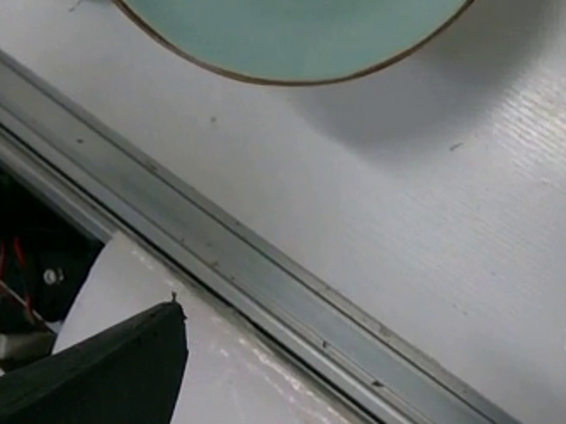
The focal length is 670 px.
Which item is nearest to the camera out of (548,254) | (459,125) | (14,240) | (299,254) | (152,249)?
(548,254)

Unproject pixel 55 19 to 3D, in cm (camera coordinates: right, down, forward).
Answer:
(-15.9, -13.6, 51.2)

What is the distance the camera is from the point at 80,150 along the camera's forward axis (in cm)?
50.0

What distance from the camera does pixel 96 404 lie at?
4.43 inches

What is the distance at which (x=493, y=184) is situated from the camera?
0.350 metres

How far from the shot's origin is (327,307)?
402mm

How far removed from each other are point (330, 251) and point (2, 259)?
0.837 feet

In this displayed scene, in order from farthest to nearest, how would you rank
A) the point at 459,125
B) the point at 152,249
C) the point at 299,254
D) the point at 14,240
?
1. the point at 14,240
2. the point at 152,249
3. the point at 299,254
4. the point at 459,125

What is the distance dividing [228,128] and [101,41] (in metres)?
0.122

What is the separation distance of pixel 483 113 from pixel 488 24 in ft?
0.158

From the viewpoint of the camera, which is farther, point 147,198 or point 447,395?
point 147,198

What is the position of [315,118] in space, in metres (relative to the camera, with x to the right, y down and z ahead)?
(0.020, -0.056, 0.405)

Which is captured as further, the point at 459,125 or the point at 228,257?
the point at 228,257

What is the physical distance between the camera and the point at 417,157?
14.67 inches

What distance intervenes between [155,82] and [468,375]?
0.278 metres

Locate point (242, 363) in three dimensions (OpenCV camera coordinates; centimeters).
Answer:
(-2.4, 9.4, 42.2)

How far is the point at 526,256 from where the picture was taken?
34.1cm

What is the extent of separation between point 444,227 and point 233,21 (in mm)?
156

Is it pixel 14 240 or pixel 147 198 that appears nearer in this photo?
pixel 147 198

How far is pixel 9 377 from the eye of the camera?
10.8 cm

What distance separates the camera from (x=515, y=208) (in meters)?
0.344

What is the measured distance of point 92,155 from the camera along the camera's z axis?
1.622 feet

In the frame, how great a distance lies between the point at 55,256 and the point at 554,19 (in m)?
0.366
